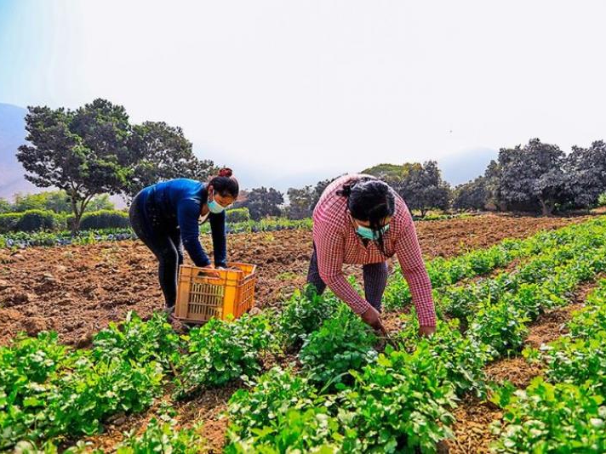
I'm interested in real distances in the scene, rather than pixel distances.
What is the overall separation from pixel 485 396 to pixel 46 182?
24.7m

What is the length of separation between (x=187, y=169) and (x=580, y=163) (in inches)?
1078

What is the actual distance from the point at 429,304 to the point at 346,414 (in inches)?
48.4

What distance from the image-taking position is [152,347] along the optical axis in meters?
3.34

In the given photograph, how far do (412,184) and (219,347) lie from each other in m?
30.3

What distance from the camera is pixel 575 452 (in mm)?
1457

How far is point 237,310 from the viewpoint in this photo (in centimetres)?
384

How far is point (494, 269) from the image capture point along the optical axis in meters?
7.63

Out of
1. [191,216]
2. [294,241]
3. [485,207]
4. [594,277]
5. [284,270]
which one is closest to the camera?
[191,216]

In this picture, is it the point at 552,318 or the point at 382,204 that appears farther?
the point at 552,318

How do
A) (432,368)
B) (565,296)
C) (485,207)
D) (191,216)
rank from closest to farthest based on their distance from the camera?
(432,368) → (191,216) → (565,296) → (485,207)

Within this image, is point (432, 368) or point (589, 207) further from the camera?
point (589, 207)

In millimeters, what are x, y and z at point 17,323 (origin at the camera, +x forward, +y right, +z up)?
(4893, -3481, -1181)

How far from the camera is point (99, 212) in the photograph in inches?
981

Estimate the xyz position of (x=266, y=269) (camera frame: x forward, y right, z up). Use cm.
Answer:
(895, -82, -96)

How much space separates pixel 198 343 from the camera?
3.02 m

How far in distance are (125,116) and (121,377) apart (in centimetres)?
2953

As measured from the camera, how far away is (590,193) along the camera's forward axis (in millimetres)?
23399

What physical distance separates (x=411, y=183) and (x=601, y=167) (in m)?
12.5

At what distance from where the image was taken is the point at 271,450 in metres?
1.52

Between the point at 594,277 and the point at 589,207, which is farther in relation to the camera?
the point at 589,207

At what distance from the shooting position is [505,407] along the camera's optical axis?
1.97 m

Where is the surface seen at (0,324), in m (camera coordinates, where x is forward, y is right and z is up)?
(4.92, -3.70, -1.20)
